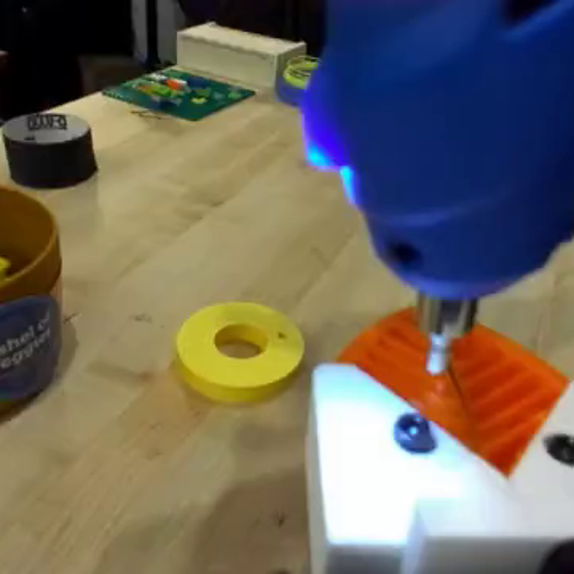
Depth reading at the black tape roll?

I'd estimate 22.2 inches.

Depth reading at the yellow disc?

I'd estimate 16.4 inches.

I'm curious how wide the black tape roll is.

Probably around 3.2 inches.

